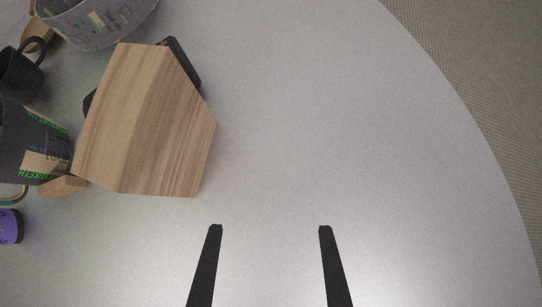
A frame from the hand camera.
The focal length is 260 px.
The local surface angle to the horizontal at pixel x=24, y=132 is 89°.
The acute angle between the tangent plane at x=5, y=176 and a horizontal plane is 89°.
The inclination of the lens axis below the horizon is 80°.
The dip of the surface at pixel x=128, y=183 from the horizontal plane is 90°.
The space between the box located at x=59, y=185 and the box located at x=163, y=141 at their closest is 11.1 cm.
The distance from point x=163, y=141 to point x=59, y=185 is 18.5 cm.
